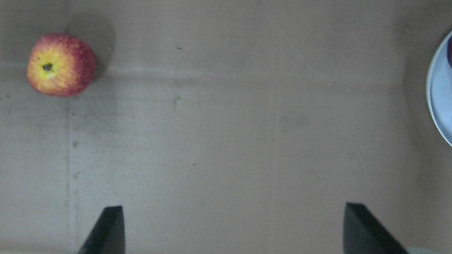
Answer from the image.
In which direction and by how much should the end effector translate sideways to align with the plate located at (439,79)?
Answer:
0.252m right.
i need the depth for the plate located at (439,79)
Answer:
0.409m.
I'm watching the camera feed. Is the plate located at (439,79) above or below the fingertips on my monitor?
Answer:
Above.
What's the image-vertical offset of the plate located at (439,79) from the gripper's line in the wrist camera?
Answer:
0.037m up.
